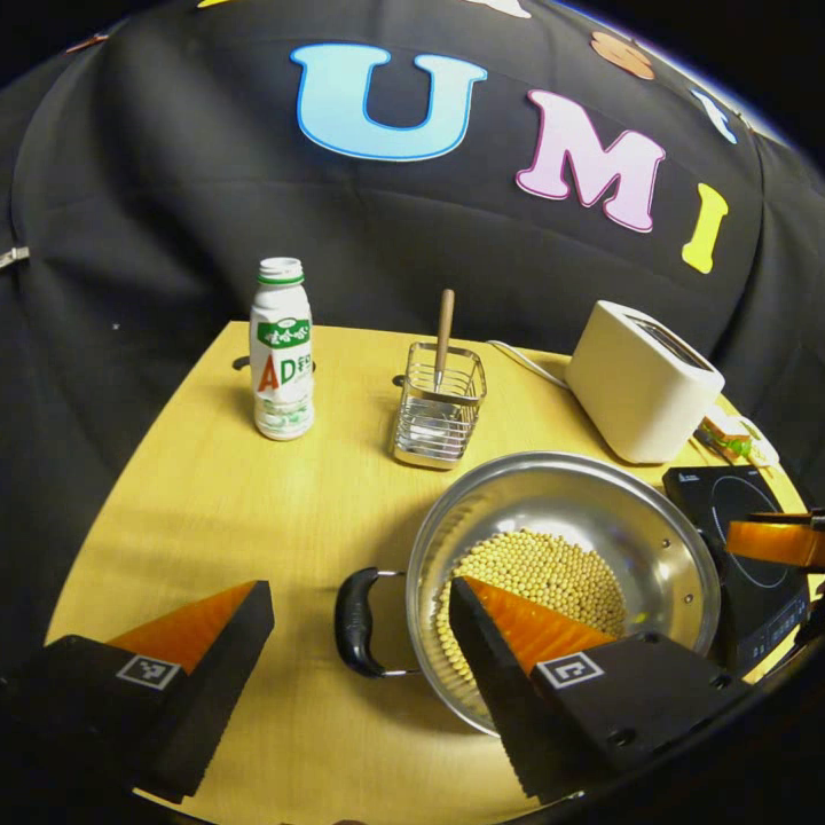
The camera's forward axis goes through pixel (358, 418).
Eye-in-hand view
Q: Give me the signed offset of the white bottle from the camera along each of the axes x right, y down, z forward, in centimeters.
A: (-7.3, -9.3, 29.5)
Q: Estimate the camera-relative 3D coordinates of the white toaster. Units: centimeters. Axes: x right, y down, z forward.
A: (34.0, -4.9, 35.5)
